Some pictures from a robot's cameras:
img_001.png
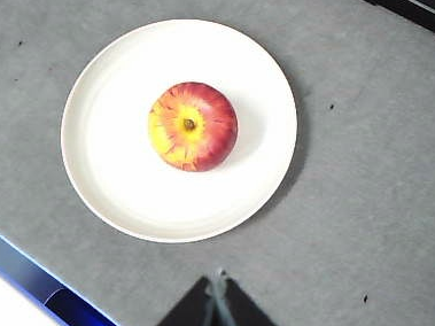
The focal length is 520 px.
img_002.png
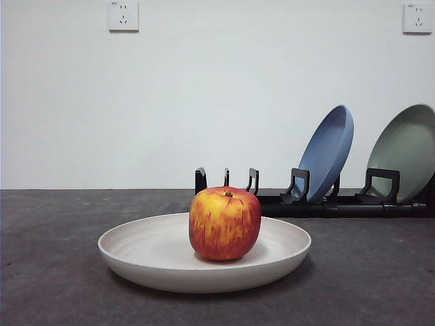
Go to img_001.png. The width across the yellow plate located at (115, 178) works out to twenty centimetres.
